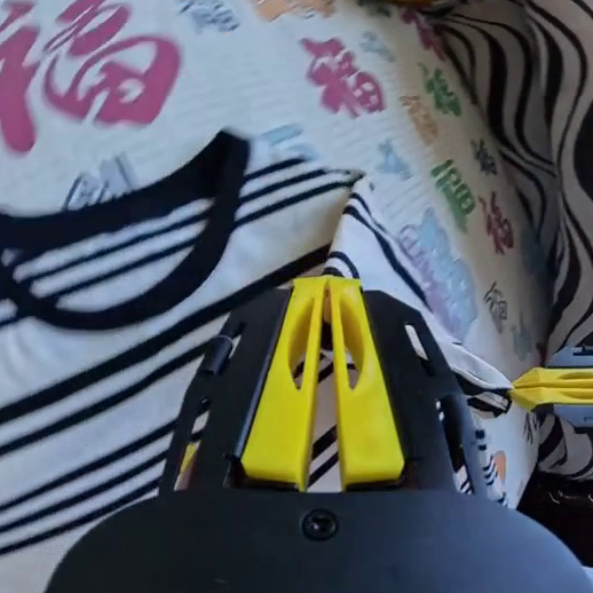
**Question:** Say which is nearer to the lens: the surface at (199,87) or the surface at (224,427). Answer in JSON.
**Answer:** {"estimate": "surface at (224,427)"}

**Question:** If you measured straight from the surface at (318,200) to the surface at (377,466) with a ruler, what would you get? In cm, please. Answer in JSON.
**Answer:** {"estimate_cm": 24.9}

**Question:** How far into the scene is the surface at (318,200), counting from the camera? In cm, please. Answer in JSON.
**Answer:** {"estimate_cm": 27.9}

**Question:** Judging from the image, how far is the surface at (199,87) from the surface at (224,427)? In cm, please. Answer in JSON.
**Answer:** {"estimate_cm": 27.4}

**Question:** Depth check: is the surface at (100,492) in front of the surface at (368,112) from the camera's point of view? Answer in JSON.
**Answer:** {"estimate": true}

